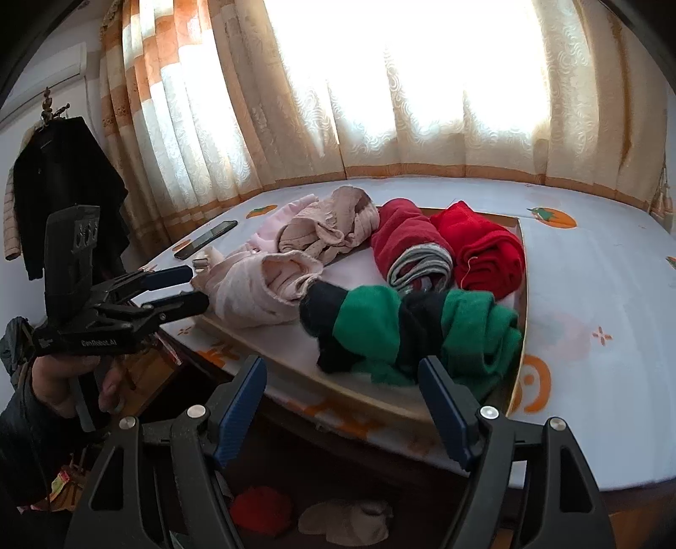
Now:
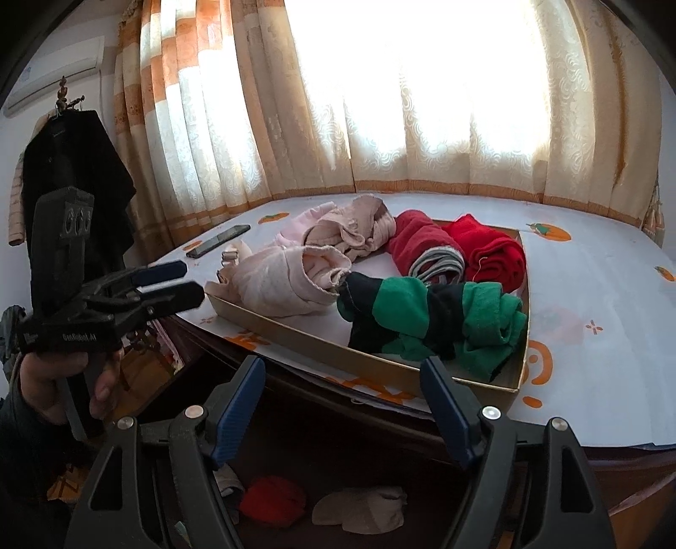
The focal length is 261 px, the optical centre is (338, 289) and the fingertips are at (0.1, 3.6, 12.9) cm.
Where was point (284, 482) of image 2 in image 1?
[271, 492]
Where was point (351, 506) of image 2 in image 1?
[334, 518]
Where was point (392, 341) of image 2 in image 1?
[362, 361]
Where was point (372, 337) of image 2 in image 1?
[340, 355]
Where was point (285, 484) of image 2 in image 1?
[272, 494]
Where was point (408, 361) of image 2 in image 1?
[378, 384]
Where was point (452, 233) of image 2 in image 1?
[441, 225]
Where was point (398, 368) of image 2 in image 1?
[361, 398]
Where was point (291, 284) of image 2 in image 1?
[253, 296]
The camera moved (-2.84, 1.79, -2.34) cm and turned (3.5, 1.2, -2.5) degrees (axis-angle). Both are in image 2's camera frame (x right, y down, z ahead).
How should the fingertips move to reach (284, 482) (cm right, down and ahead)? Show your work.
Match in image 1: (271, 492)
Lens distortion: too large to triangulate
Depth by eye ≈ 21.6 cm
Right of the camera ≈ -5.7 cm
Down from the camera ≈ 20.4 cm
From the fingertips = (right, down, depth) − fingertips = (-5.7, 20.4, 21.6) − (0.1, 3.6, 12.9) = (-5.8, 16.8, 8.7) cm
Would the fingertips close on that exact spot? no
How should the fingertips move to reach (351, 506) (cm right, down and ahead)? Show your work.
Match in image 1: (334, 518)
Lens distortion: too large to triangulate
Depth by eye ≈ 17.5 cm
Right of the camera ≈ 1.1 cm
Down from the camera ≈ 19.5 cm
From the fingertips = (right, down, depth) − fingertips = (1.1, 19.5, 17.5) − (0.1, 3.6, 12.9) = (1.0, 15.9, 4.6) cm
Would the fingertips close on that exact spot? no
